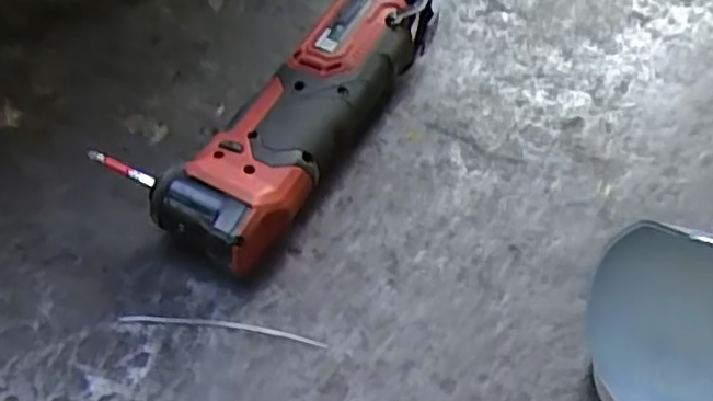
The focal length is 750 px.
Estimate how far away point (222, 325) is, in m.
0.412
